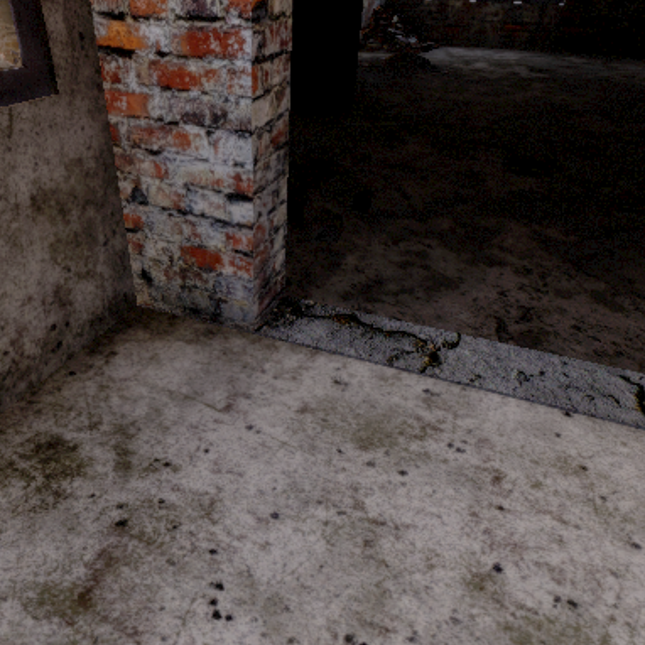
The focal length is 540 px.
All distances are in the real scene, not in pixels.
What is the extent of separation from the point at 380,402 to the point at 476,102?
5144 mm

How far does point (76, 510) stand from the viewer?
1.27 meters

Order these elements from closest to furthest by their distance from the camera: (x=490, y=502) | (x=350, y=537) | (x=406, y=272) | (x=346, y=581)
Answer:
(x=346, y=581) < (x=350, y=537) < (x=490, y=502) < (x=406, y=272)

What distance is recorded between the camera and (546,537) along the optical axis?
1.32 m

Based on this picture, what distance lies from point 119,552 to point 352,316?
123 centimetres

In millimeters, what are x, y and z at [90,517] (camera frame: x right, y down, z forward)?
(-572, 481, 1260)

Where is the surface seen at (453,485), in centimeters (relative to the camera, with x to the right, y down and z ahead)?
(34, 44, 144)

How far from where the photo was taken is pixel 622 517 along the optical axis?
1.40 metres

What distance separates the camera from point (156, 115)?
169 centimetres

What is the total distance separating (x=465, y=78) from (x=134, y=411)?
7025 millimetres

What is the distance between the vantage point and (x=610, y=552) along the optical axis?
1.30 m

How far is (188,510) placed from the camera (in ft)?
4.27

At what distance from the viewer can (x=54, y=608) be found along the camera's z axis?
1.06m

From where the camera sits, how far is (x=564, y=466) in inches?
60.3

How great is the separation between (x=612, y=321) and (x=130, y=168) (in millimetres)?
1889

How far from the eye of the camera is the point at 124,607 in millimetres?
1080

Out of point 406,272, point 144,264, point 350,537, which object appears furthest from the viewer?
point 406,272

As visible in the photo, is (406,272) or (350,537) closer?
(350,537)

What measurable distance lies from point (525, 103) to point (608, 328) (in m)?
4.55

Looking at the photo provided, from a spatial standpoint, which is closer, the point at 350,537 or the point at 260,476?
the point at 350,537

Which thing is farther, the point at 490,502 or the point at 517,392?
the point at 517,392

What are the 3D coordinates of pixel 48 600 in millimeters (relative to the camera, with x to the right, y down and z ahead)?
(-586, 594, 1076)

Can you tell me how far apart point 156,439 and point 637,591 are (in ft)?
4.05
